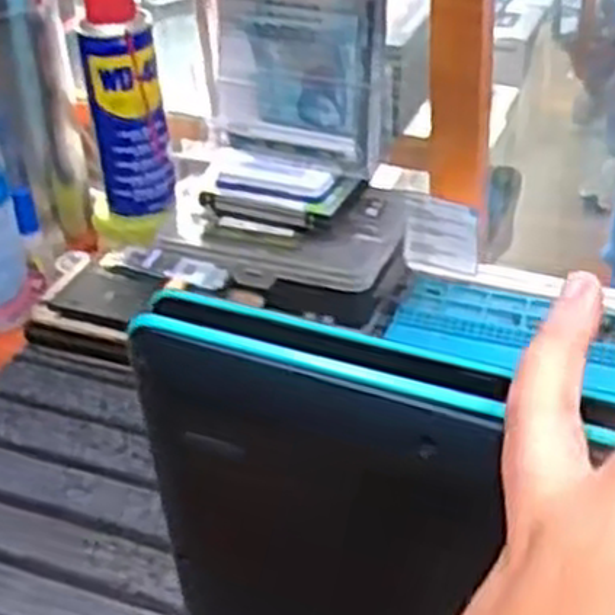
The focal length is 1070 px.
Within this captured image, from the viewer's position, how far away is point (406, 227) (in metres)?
0.752

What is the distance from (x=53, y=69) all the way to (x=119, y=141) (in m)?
0.074

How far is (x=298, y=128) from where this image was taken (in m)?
0.703

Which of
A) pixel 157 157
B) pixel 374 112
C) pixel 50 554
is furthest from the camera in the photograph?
pixel 157 157

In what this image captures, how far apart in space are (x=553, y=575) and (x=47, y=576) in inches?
15.49

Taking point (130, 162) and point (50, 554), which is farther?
point (130, 162)

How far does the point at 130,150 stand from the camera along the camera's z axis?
0.747 metres

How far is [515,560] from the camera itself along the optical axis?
266mm

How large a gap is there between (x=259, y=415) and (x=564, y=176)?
1250 mm

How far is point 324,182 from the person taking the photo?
708 millimetres

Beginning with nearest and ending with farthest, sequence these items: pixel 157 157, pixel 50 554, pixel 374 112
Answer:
1. pixel 50 554
2. pixel 374 112
3. pixel 157 157

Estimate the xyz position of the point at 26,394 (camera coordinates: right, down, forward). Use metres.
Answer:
(-0.178, 0.055, 0.697)

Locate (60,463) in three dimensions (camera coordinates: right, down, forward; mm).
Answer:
(-145, 91, 649)

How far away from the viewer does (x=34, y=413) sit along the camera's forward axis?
68.5cm

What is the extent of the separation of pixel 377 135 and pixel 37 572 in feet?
1.101

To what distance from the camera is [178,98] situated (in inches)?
41.45

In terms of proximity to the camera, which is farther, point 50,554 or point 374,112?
point 374,112

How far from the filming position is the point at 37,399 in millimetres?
695

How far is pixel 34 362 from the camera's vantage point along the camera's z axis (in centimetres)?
72.6

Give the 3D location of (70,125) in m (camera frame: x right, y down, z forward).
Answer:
(-0.174, -0.134, 0.786)

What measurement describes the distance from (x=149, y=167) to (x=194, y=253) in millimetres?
77

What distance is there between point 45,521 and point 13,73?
12.17 inches

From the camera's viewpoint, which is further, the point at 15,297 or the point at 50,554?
the point at 15,297
